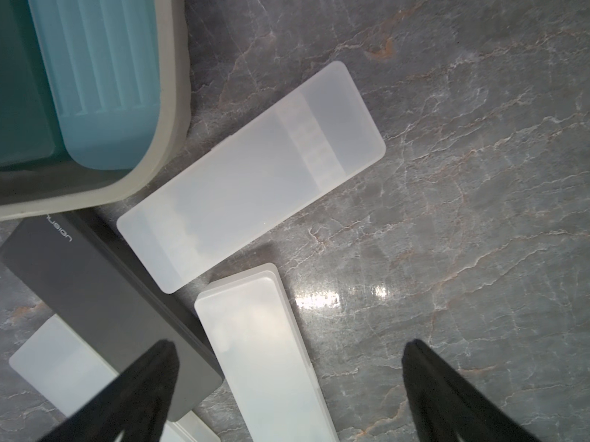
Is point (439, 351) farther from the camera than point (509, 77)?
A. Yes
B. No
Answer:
A
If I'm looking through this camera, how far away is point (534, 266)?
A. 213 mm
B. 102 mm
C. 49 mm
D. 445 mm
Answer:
A
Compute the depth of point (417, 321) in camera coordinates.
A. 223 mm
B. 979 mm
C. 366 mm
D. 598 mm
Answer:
A
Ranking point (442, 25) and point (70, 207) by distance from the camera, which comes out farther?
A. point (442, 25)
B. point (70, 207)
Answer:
A
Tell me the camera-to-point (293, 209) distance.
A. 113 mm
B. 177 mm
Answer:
B
